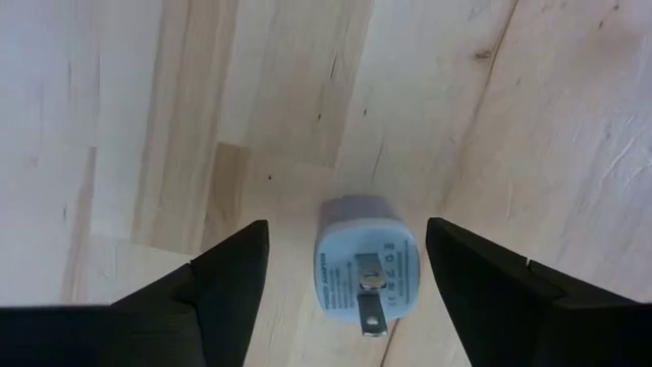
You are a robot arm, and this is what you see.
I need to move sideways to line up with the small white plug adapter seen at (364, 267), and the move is 0.1 cm right.
